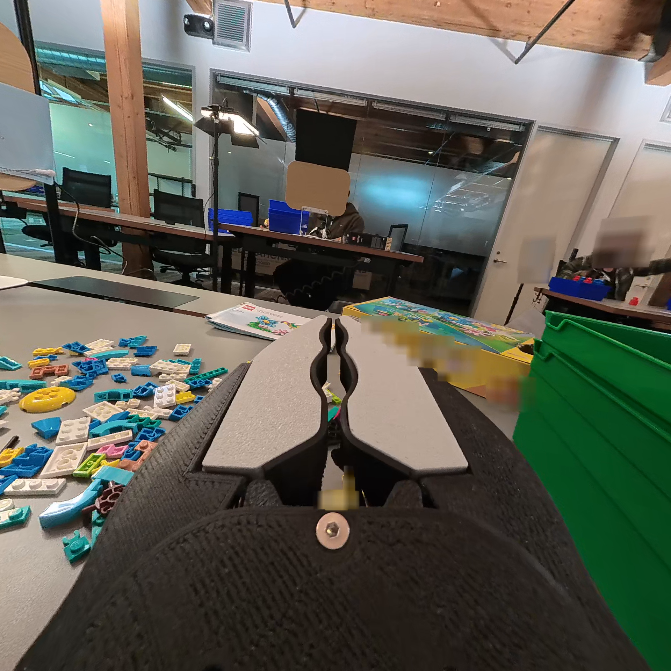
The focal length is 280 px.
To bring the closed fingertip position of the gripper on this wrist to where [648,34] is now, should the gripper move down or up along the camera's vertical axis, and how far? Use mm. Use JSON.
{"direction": "up", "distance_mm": 2965}

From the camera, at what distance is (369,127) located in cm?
337.5

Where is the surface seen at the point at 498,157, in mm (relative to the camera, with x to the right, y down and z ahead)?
(1944, -2123, 3357)

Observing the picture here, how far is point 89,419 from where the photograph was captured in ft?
0.694

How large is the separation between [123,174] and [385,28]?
3.054 m

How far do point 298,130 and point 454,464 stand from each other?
1673mm

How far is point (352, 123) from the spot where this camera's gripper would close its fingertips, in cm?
156.1

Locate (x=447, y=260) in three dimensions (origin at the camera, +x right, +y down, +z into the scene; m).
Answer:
(1.499, -1.008, 3.766)

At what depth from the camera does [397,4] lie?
9.382 feet

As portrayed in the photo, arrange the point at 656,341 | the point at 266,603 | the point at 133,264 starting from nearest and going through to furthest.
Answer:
the point at 266,603 < the point at 656,341 < the point at 133,264

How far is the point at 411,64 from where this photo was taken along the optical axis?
3075 mm

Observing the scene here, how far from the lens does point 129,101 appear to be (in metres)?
2.227

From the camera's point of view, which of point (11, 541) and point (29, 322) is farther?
point (29, 322)

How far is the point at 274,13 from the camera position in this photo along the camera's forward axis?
3006 millimetres

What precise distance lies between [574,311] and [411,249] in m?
2.107

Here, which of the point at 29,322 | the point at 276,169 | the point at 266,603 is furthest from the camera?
the point at 276,169

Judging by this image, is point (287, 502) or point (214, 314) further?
point (214, 314)

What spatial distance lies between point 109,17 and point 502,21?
139.34 inches

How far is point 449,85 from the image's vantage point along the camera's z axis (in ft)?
10.226

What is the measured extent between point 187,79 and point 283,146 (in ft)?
4.279

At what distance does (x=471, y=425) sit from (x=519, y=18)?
4.600 meters

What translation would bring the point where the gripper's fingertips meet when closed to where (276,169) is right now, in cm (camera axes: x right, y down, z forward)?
(-74.1, -209.3, 341.9)

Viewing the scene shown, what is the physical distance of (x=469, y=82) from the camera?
10.142 ft

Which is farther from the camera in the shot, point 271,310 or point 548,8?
point 548,8

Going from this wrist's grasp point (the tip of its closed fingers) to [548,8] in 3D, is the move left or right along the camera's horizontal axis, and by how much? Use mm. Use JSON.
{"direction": "right", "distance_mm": 2109}

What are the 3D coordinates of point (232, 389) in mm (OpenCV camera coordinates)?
(-30, 16, 83)

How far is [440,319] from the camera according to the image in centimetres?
44.6
